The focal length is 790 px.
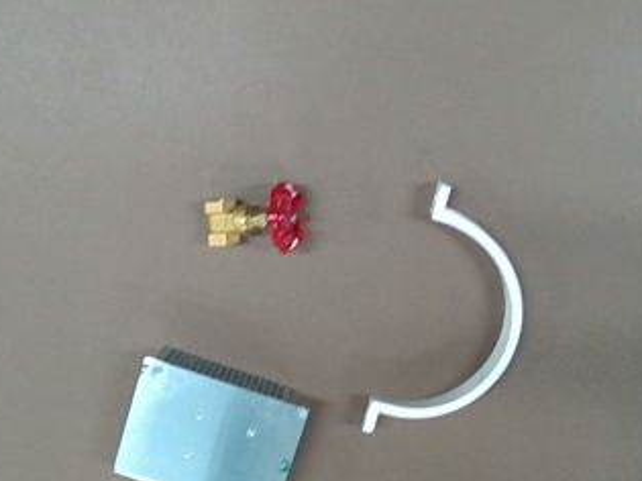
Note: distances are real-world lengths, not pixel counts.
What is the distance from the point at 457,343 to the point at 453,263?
6.3 cm

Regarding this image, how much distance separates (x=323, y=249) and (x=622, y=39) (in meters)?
0.27

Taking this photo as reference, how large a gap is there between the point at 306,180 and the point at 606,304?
9.83 inches

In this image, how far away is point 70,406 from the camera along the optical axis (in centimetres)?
63.6

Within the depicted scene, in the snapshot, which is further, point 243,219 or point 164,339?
point 164,339

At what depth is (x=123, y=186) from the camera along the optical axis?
609 mm

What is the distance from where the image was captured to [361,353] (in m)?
0.62

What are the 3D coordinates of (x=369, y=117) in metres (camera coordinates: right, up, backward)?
(0.036, 0.092, -0.596)

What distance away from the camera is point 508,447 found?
631 mm

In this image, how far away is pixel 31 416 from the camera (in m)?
0.64

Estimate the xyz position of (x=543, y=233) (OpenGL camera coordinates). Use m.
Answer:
(0.168, 0.005, -0.605)

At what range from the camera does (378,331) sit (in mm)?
620

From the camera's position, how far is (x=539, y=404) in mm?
625

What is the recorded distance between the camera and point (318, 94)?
59.4 cm

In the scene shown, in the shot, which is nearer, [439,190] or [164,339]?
[439,190]

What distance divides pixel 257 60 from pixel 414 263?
194mm

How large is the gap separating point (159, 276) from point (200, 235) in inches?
1.83

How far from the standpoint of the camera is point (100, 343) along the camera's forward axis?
628 mm

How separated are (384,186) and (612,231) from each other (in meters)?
0.18

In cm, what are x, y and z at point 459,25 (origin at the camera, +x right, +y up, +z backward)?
(10.1, 15.7, -58.4)
